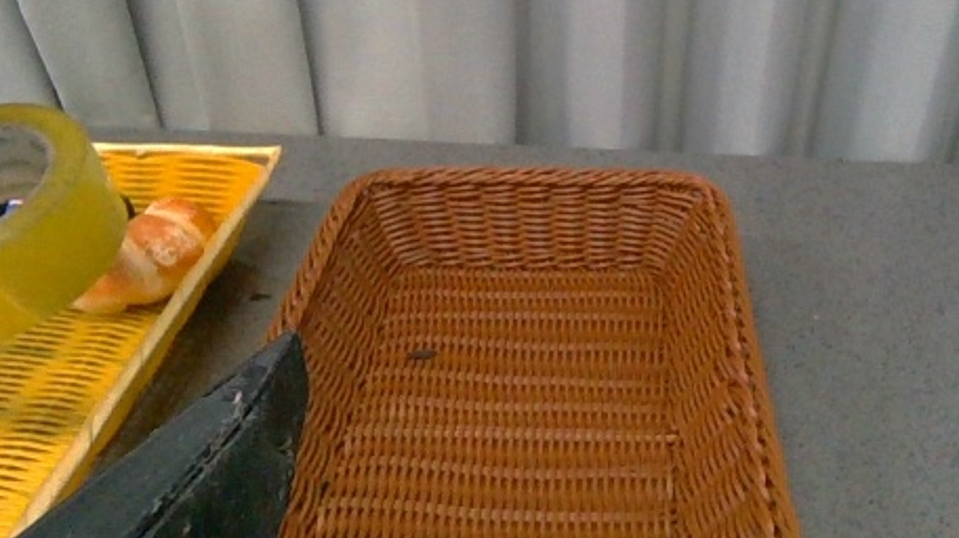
Scanning the gripper left-to-right across the camera view, does it line up with the tape @ column 26, row 259 after or before crossing where it is now?
Answer: before
Would telling the robot to swing its gripper leftward in the camera frame send it away from it or toward it, with respect to the tape @ column 26, row 259?
Answer: toward it
